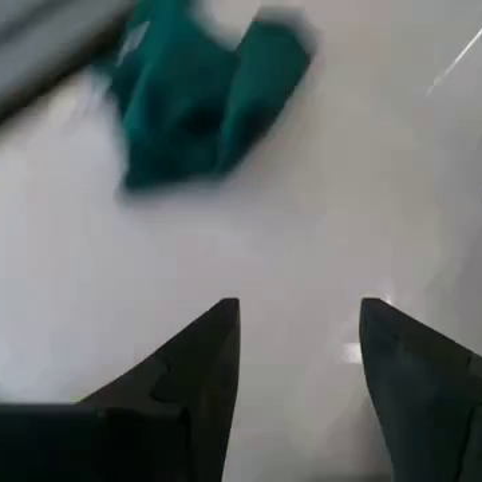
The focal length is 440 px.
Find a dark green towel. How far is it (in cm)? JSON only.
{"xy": [201, 93], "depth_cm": 36.0}
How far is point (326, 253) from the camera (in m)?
0.359
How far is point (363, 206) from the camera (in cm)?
37.7
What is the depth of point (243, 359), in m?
0.323
